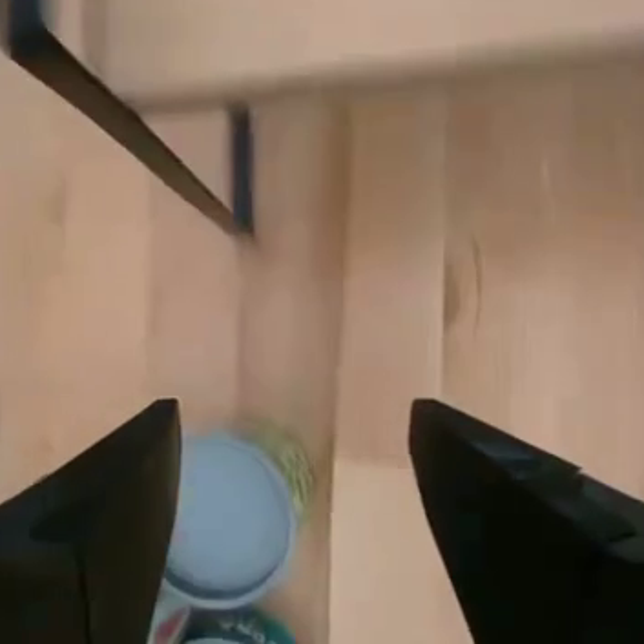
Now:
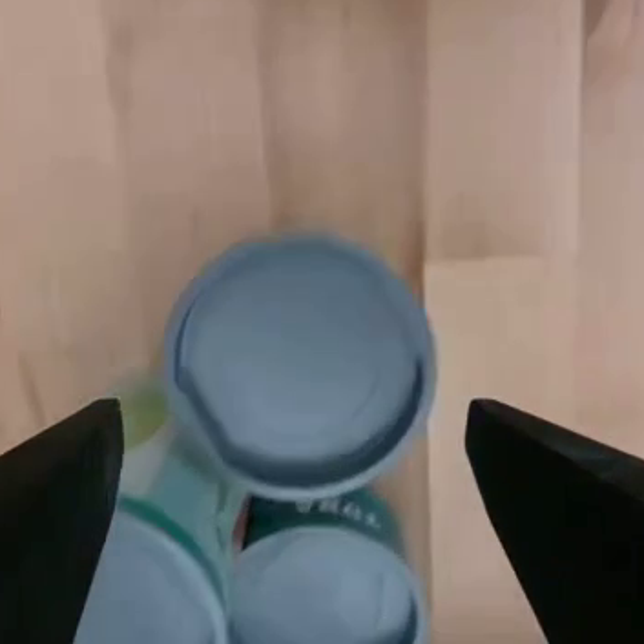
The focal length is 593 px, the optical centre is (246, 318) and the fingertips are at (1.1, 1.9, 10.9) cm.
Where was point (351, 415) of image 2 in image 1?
[249, 557]
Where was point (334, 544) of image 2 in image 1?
out of view
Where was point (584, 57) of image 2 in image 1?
[445, 341]
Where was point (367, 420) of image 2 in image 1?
[259, 562]
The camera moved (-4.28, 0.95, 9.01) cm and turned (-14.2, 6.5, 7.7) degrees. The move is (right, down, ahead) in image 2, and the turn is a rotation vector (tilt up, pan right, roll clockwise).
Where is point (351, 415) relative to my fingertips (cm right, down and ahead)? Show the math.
Match in image 1: (249, 557)
Lens distortion: small
Without the rotation = (249, 557) rotated by (14.2, -6.5, -7.7) degrees = (204, 401)
Parallax in x = 204 - 351 = -147 px
Pixels from centre = 204 - 246 = -42 px
Depth = (focal length × move right - pixels from centre × move ahead) / parallax = (593 × (-4.28) - (-42) × 9.01) / (-147) = (-2538.04 - (-378.42)) / (-147) = -2159.62 / (-147) = 14.7 cm
Right of the camera = (x - centre x) × depth / focal length = (351 - 246) × 14.7 / 593 = 2.6 cm
Down from the camera = (y - centre y) × depth / focal length = (415 - 318) × 14.7 / 593 = 2.4 cm
From the fingertips = (right, down, depth) - fingertips = (2.6, 2.4, 14.7) - (1.1, 1.9, 10.9) = (1.5, 0.5, 3.8) cm
Between the fingers? no
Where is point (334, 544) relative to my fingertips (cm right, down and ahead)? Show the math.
Match in image 1: out of view, so can't triangulate
Depth by eye ≈ 17.6 cm
Right of the camera = (x - centre x) × depth / focal length = (334 - 246) × 17.6 / 593 = 2.6 cm
Down from the camera = (y - centre y) × depth / focal length = (544 - 318) × 17.6 / 593 = 6.7 cm
From the fingertips = (right, down, depth) - fingertips = (2.6, 6.7, 17.6) - (1.1, 1.9, 10.9) = (1.5, 4.8, 6.7) cm
Between the fingers? no
